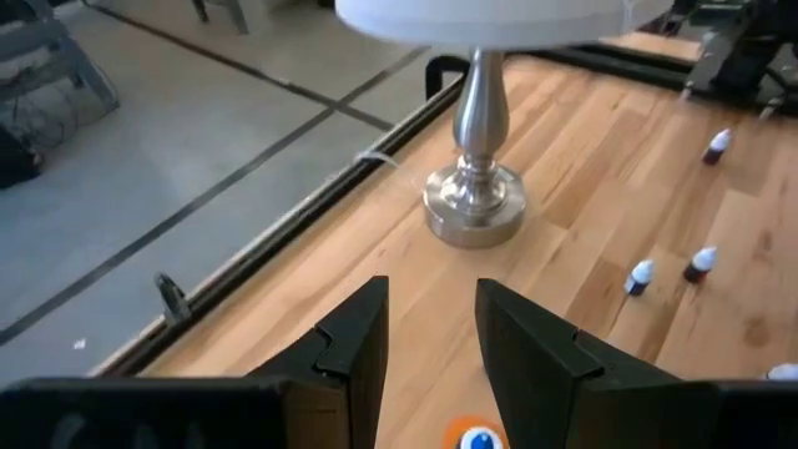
Give the horizontal offset in the image from the fingertips to the tiny bottle at 702,263. I need it in inches.
=> Right: 11.8 in.
Tell me the along-axis distance from the gripper's tips to the tiny bottle at 702,263. I need it in inches.
=> 11.1 in.
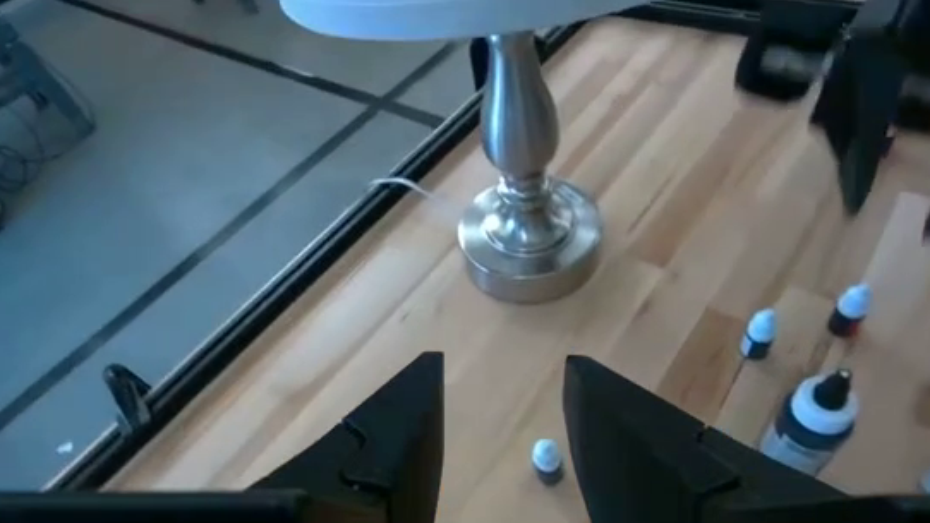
Give the horizontal offset in the image from the fingertips to the tiny bottle at 810,429. I need it in inches.
=> Right: 6.9 in.
Tell me the along-axis distance from the gripper's tips to the tiny bottle at 810,429. I need it in inches.
=> 6.0 in.
